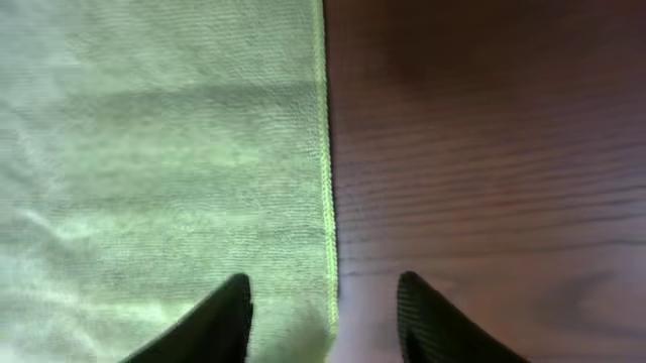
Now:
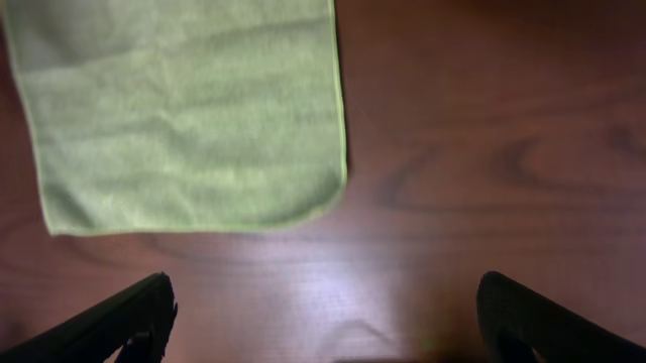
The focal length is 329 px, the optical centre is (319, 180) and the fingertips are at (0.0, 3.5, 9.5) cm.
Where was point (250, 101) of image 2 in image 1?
[183, 205]
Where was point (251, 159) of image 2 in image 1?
[189, 289]
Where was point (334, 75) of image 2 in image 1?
[322, 178]
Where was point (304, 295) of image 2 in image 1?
out of view
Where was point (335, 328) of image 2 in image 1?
out of view
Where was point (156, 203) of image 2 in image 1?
[38, 341]
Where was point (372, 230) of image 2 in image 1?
out of view
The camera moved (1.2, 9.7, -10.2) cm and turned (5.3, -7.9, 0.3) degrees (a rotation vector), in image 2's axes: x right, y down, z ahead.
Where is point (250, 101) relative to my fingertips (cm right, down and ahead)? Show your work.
Match in image 1: (183, 205)
Lens distortion: small
Corrected for the turn = (183, 205) rotated by (-5.3, 7.9, -0.3) degrees = (233, 235)
Shift in y = 235 - 101 = 134 px
Pixels from centre = 235 - 180 = 55 px
Depth = (focal length * move down - pixels from centre * move ahead) / shift = (329 * 9.7 - 55 * (-10.2)) / 134 = (3191.3 - (-561)) / 134 = 3752.3 / 134 = 28.0 cm
Right of the camera = (x - centre x) * depth / focal length = (250 - 319) * 28.0 / 329 = -5.9 cm
Down from the camera = (y - centre y) * depth / focal length = (101 - 180) * 28.0 / 329 = -6.7 cm
From the fingertips = (right, down, depth) - fingertips = (-5.9, -6.7, 28.0) - (0.0, 3.5, 9.5) = (-5.9, -10.2, 18.5) cm
Between the fingers? no
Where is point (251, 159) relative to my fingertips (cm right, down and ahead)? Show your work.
Match in image 1: (189, 289)
Lens distortion: small
Corrected for the turn = (189, 289) rotated by (-5.3, 7.9, -0.3) degrees = (236, 319)
Shift in y = 319 - 159 = 160 px
Pixels from centre = 319 - 180 = 139 px
Depth = (focal length * move down - pixels from centre * move ahead) / shift = (329 * 9.7 - 139 * (-10.2)) / 160 = (3191.3 - (-1417.8)) / 160 = 4609.1 / 160 = 28.8 cm
Right of the camera = (x - centre x) * depth / focal length = (251 - 319) * 28.8 / 329 = -6.0 cm
Down from the camera = (y - centre y) * depth / focal length = (159 - 180) * 28.8 / 329 = -1.8 cm
From the fingertips = (right, down, depth) - fingertips = (-6.0, -1.8, 28.8) - (0.0, 3.5, 9.5) = (-6.0, -5.3, 19.3) cm
Between the fingers? no
